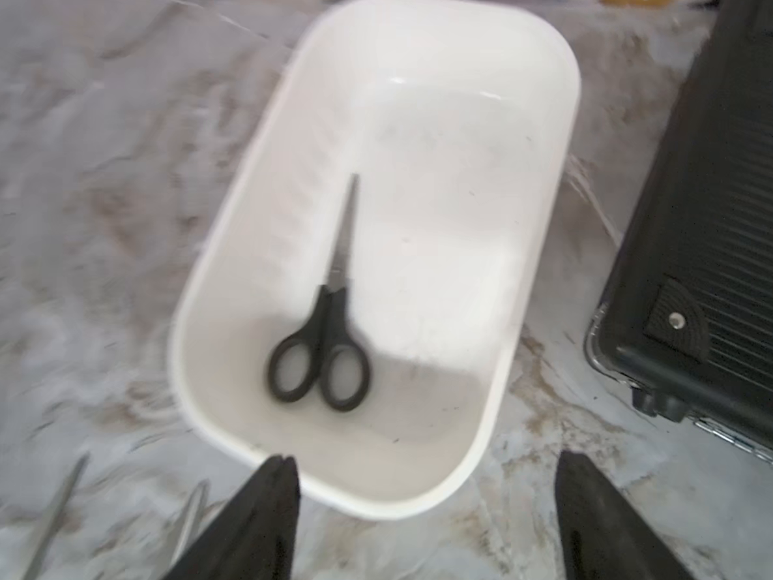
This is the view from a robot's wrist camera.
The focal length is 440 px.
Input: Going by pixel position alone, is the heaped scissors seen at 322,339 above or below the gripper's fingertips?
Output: Above.
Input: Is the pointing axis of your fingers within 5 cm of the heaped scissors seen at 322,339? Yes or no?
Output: No.
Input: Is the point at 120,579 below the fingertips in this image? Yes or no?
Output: Yes.
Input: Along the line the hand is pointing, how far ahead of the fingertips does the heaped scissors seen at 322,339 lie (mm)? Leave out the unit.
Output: 148
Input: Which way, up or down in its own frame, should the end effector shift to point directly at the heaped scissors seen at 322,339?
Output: down
